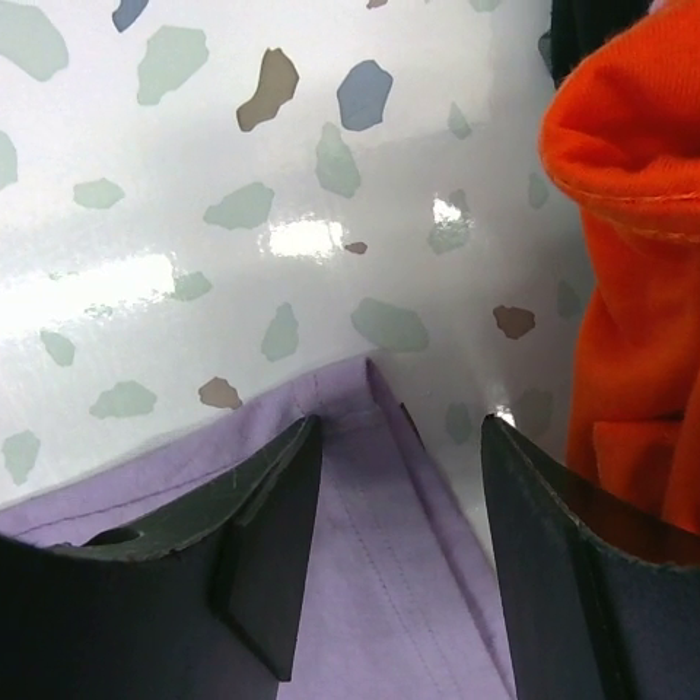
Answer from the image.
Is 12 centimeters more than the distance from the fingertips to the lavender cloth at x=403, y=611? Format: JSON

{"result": true}

